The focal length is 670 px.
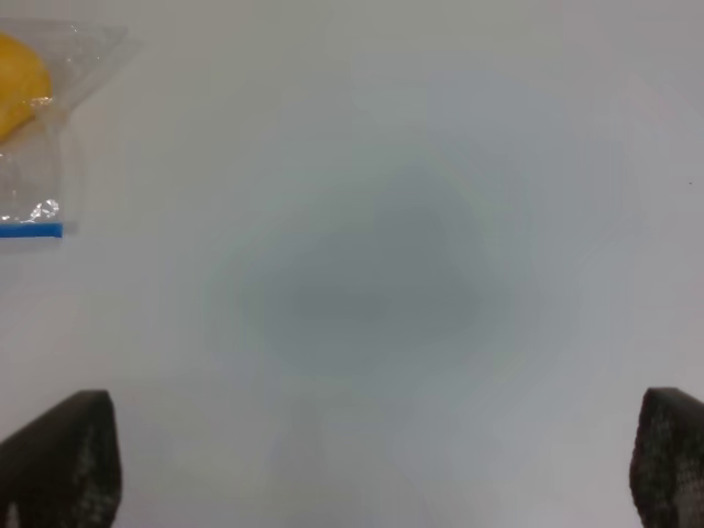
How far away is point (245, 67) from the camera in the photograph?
1.629 ft

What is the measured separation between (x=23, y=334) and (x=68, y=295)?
3.7cm

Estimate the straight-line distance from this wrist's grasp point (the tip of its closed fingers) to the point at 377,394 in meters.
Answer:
0.304

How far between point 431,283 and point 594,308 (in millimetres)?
108

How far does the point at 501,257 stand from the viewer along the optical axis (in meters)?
0.452

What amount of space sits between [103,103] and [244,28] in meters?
0.118

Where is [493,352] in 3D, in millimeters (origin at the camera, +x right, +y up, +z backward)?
(89, -56, -430)

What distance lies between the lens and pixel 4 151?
0.461m

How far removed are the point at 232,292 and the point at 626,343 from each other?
0.260 meters

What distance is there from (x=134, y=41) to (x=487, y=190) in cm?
28.2

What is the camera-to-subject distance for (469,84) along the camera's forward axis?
0.502 metres

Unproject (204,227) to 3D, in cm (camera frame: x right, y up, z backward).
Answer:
(-10.4, 2.6, -46.5)

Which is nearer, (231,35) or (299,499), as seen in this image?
(299,499)

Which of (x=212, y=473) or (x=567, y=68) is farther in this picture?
(x=567, y=68)

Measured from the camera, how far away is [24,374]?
0.431 metres

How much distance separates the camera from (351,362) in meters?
0.436

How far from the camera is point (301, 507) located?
389 mm

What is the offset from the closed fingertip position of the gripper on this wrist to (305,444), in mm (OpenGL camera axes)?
(-33, -80, -291)

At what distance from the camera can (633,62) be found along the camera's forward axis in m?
0.516

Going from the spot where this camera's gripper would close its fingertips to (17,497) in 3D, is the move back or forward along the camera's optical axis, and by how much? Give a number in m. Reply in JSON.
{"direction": "back", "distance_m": 0.026}

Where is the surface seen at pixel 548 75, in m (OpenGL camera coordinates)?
(0.146, 0.143, -0.508)

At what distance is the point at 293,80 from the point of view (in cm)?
49.5

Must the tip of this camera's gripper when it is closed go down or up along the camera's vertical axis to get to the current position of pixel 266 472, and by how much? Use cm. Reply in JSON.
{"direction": "down", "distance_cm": 9.4}

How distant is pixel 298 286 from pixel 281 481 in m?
0.127
